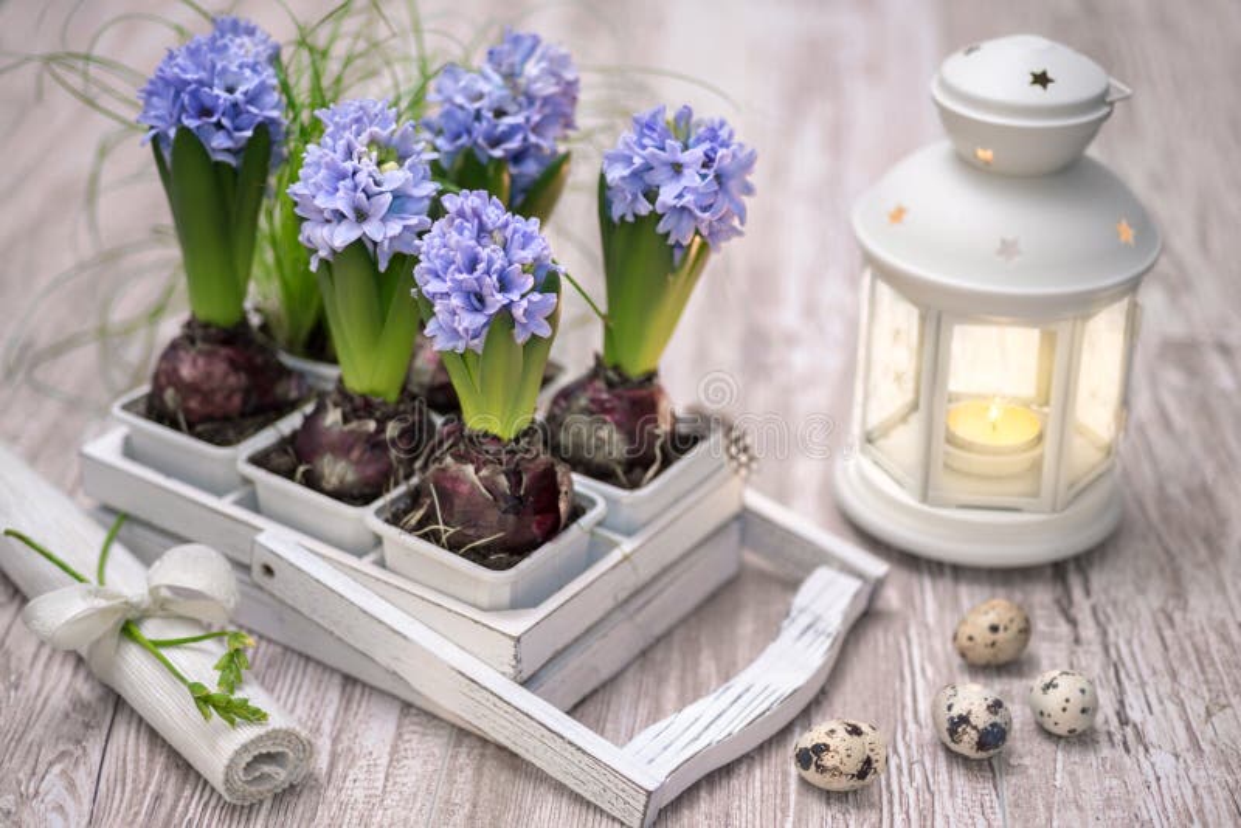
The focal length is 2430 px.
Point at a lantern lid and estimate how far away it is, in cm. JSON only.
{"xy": [1005, 234], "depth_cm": 94.7}
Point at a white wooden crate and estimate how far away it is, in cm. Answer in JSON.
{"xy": [421, 600], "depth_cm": 90.9}
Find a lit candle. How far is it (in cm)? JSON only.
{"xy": [992, 438], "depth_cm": 100.1}
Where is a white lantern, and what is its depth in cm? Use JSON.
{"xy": [999, 320], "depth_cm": 95.4}
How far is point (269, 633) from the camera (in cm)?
97.6
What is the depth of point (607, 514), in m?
0.944
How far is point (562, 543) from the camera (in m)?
0.909
